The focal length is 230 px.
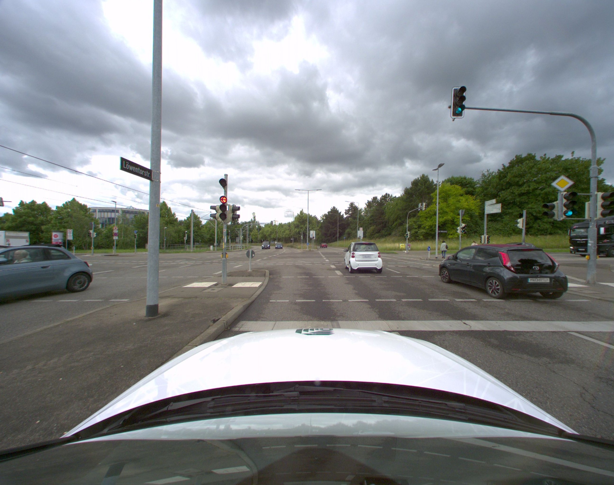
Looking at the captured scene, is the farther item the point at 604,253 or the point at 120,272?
the point at 604,253

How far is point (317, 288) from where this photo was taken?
7.64 m

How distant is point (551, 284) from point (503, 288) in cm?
98

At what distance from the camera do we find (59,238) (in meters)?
44.8

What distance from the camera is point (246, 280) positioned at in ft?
29.4

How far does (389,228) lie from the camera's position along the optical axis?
67319mm

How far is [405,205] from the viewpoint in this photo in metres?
53.8

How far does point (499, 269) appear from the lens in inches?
240

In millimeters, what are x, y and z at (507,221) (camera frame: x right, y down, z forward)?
(36606, -3636, 42798)

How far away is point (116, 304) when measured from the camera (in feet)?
17.6

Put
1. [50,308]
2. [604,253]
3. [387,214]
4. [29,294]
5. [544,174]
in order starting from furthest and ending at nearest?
[387,214], [544,174], [604,253], [29,294], [50,308]

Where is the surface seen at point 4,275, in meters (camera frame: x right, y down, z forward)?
(-7.69, 0.85, 5.75)

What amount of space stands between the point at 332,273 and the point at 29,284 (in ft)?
32.2

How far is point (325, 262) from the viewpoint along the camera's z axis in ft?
57.7

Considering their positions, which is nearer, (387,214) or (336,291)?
(336,291)

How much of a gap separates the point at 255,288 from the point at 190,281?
3388 mm

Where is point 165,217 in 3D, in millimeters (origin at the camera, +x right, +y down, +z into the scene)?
(-38586, -6042, 60950)

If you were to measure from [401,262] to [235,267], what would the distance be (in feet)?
38.1

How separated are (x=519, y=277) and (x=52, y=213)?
86150 millimetres

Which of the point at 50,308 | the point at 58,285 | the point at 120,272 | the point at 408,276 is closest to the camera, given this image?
the point at 50,308

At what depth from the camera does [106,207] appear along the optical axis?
226 ft

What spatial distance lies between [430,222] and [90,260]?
4985 cm

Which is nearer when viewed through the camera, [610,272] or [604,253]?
[610,272]
